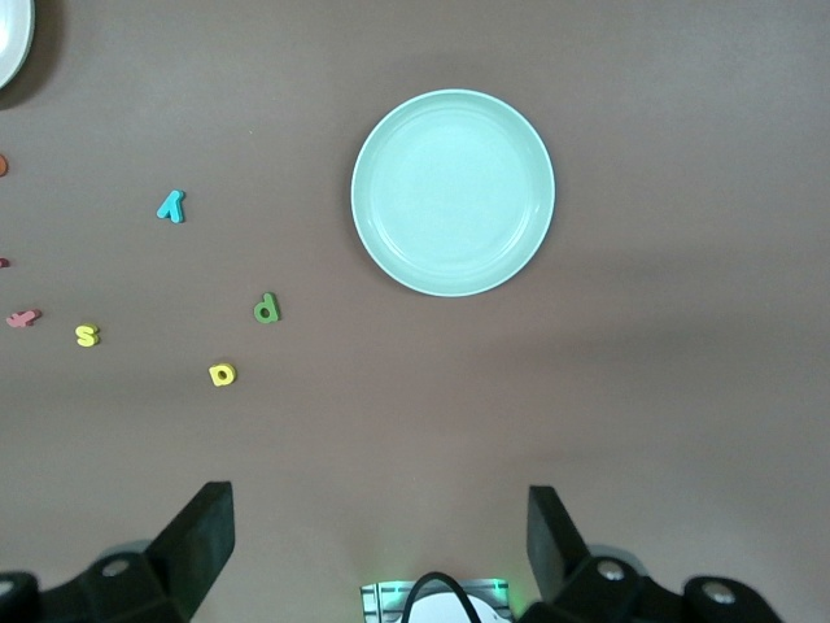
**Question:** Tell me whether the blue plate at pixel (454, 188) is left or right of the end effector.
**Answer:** Right

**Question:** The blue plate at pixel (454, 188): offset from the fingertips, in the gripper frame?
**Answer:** Right 5.1 cm / up 14.5 cm / forward 36.4 cm

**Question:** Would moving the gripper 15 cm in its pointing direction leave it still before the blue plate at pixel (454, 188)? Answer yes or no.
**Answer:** Yes

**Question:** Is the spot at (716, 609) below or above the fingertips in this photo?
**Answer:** Below

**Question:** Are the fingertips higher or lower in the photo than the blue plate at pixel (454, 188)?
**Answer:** Lower

